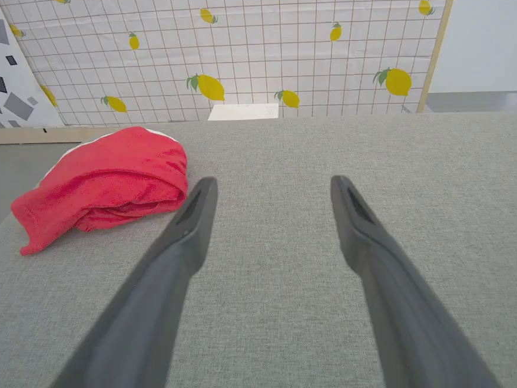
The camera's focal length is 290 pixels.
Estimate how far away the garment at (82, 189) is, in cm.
28.0
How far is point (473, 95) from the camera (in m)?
1.074
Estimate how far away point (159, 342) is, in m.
0.061
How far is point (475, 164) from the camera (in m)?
0.314
